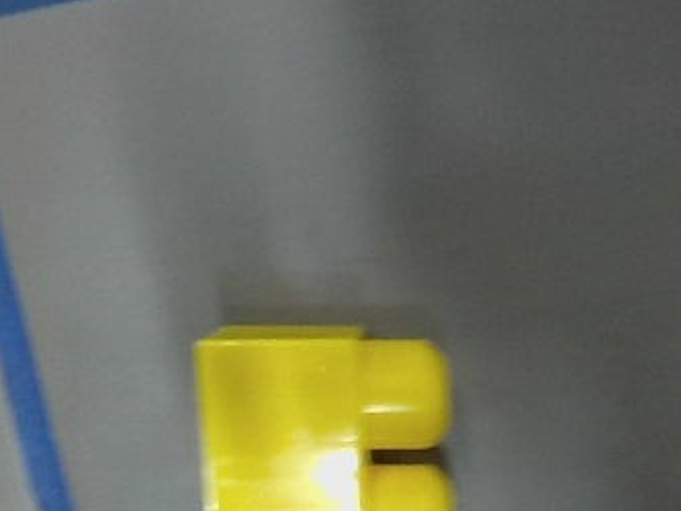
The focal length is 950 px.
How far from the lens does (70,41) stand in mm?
247

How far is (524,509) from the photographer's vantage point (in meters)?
0.242

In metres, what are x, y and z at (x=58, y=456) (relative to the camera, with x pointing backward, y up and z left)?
(-0.252, -0.053, 0.074)

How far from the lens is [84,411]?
0.251 m

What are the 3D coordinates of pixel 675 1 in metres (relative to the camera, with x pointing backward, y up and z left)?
(-0.234, 0.063, -0.083)

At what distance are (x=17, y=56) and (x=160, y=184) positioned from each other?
4.9 centimetres

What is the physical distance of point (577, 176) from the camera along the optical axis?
0.779 feet

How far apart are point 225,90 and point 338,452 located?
0.096m

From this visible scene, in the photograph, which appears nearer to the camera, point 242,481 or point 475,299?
point 242,481

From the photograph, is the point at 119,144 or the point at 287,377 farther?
the point at 119,144

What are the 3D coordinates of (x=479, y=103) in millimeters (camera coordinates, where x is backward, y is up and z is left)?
(-239, 38, -35)

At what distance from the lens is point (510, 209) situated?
0.239 m

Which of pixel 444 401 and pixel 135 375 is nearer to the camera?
pixel 444 401

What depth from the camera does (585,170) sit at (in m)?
0.237

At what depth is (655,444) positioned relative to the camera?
238 mm

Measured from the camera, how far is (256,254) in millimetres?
245

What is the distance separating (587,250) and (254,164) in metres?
0.087

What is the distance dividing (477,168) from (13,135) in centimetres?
11.9

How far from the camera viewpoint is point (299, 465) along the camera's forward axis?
0.213 metres

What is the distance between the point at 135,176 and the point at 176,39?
3.6 cm
